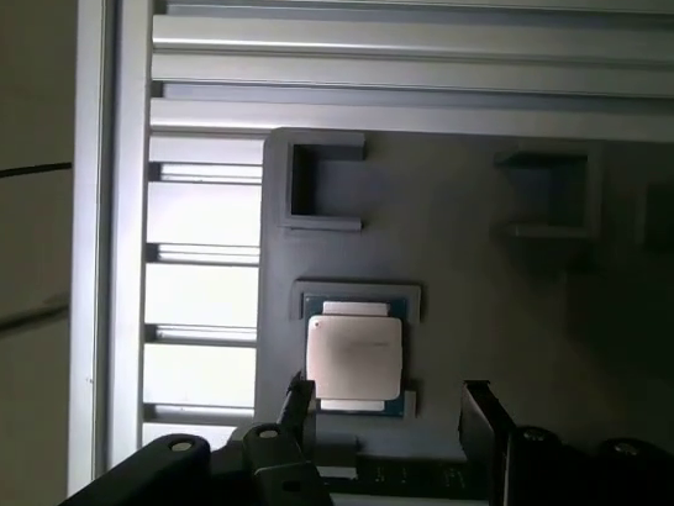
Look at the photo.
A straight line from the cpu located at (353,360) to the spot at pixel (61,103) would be 1.098m long.
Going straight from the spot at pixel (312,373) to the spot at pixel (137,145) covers 0.138m.
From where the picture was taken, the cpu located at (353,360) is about 0.216m away.
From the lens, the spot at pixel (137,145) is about 0.238m away.
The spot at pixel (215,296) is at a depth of 0.240m.
